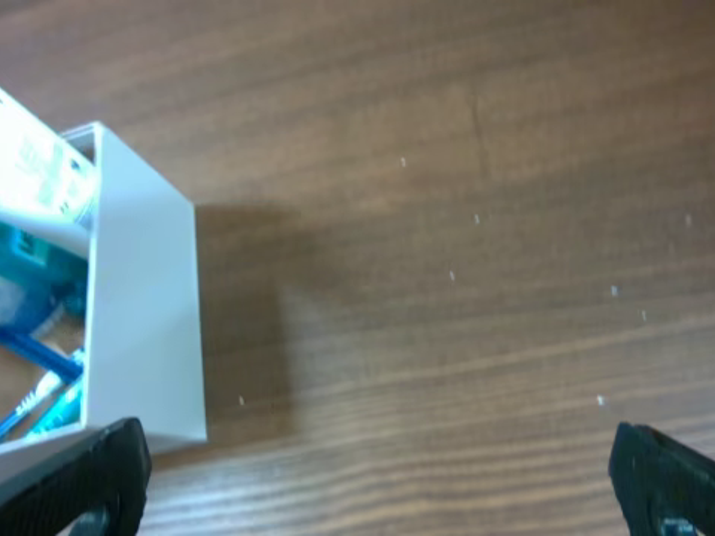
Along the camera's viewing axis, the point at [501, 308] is thirty centimetres out.
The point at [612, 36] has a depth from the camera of thirty-five centimetres.
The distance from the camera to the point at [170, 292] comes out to thirty-three centimetres.
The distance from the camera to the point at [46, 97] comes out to fifty centimetres.
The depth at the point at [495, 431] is twenty-seven centimetres.
